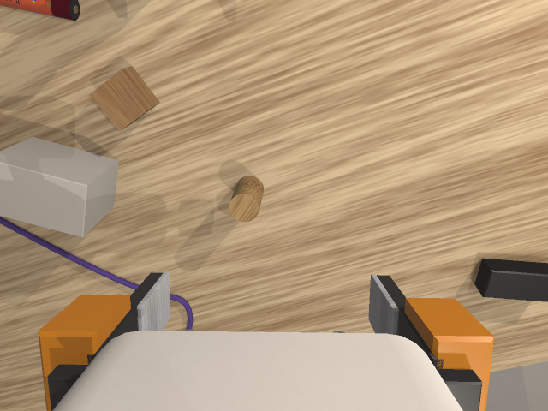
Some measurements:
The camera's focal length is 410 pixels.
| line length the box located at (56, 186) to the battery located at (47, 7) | 148 mm |
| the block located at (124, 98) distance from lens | 364 mm |
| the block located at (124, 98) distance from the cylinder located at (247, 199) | 140 mm |
